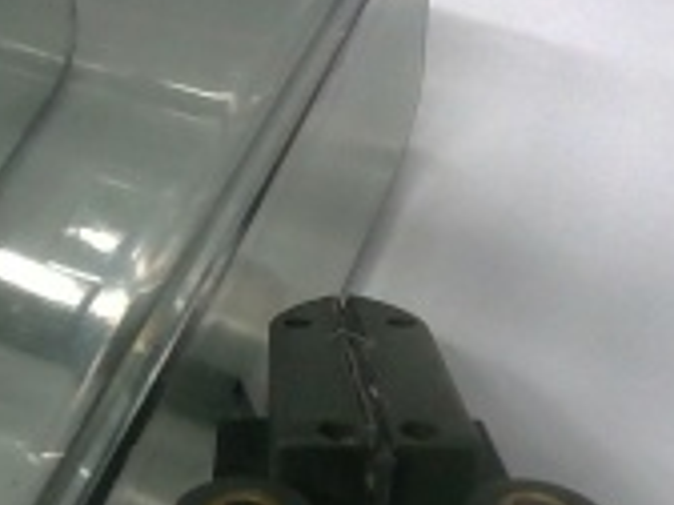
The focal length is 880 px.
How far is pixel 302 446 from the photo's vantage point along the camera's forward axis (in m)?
0.073

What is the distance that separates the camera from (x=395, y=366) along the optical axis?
0.088 metres

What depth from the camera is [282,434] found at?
0.245ft

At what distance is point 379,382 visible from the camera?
85mm

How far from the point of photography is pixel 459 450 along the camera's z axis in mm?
75

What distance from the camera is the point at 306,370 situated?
86 millimetres
